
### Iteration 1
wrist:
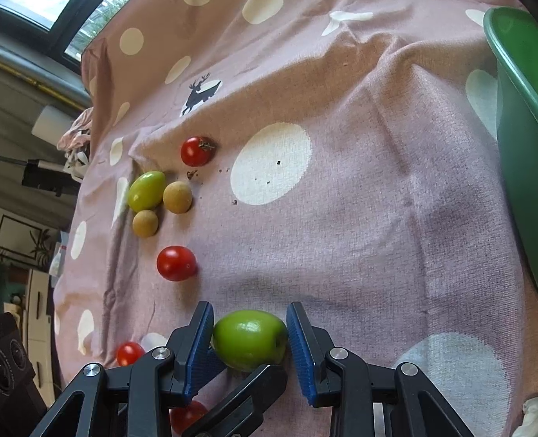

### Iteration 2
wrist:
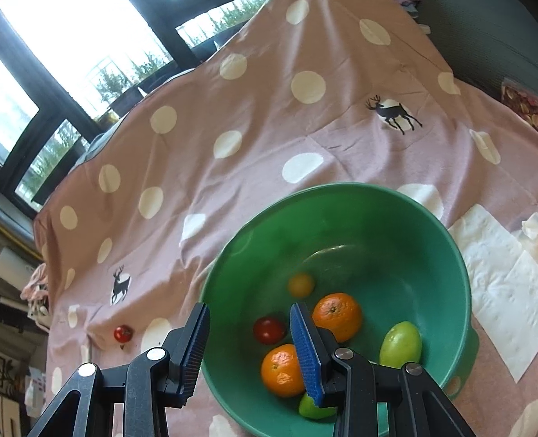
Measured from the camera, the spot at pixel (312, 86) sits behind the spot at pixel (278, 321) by 0.195 meters.
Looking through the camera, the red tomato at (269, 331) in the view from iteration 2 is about 0.205 meters away.
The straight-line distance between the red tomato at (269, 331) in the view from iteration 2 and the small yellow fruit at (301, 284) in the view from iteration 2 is 0.055 meters.
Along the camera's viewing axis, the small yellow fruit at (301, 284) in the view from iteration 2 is 0.229 meters out.
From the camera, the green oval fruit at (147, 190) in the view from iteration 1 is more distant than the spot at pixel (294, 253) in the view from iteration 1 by 0.073 meters.
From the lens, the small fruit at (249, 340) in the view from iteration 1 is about 0.096 meters away.
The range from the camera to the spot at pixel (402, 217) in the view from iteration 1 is 0.104 meters.
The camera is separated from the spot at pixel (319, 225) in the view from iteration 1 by 0.133 meters.
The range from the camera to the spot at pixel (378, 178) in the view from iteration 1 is 0.121 meters.
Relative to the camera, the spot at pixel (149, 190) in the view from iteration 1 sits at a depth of 0.209 meters.
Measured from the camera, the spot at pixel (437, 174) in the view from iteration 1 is 0.090 meters away.
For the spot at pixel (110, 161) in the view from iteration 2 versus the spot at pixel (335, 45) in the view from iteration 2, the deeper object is the spot at pixel (110, 161) in the view from iteration 2.
